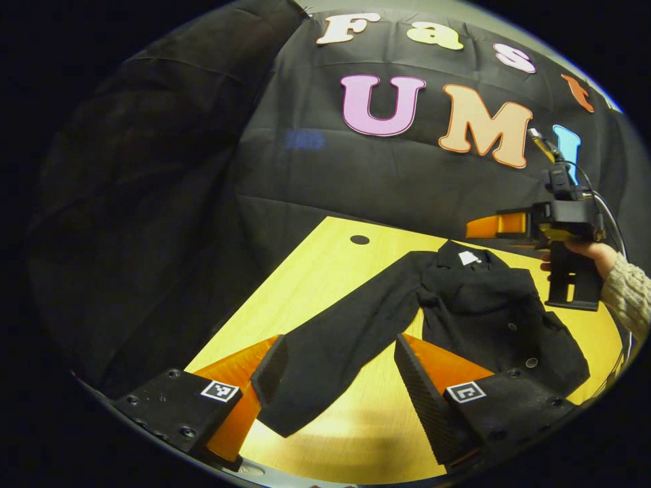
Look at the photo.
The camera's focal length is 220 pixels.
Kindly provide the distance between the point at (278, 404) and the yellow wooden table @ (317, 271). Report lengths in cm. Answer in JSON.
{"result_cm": 28.8}
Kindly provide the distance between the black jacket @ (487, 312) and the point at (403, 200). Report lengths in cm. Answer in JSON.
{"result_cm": 52.1}
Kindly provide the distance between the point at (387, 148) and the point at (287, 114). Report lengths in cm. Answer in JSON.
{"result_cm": 42.7}
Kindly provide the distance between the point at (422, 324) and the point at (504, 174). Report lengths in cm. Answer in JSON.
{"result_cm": 66.7}
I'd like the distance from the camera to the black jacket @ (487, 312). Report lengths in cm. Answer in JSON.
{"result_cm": 29.7}
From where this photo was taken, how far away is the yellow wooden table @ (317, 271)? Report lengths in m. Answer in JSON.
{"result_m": 0.418}
